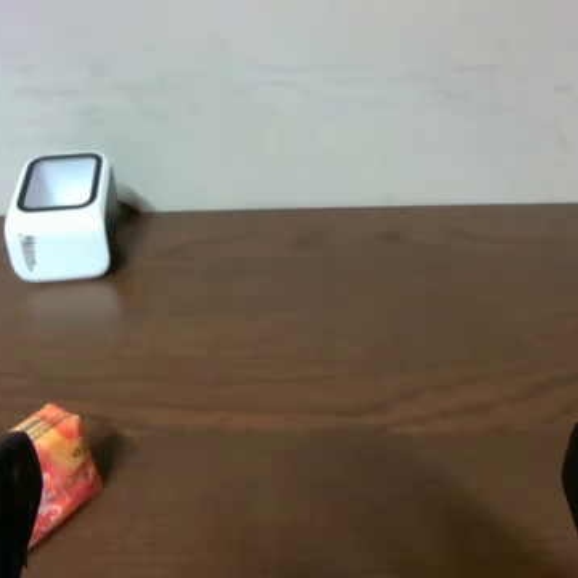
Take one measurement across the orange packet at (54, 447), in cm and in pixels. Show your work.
Physical size ≈ 5.9 cm
Edges: (48, 403), (65, 519)
Size in the image = √((65 − 48)² + (519 − 403)²) = 117 px
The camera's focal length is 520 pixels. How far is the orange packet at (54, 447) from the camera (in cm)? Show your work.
Distance = focal length × physical size ÷ size in the image = 520 × 5.9 ÷ 117 = 26.2 cm
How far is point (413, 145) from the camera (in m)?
0.551
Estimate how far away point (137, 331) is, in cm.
40.2
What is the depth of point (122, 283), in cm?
46.5
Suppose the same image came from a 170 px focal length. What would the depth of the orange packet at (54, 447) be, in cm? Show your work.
Distance = focal length × physical size ÷ size in the image = 170 × 5.9 ÷ 117 = 8.6 cm
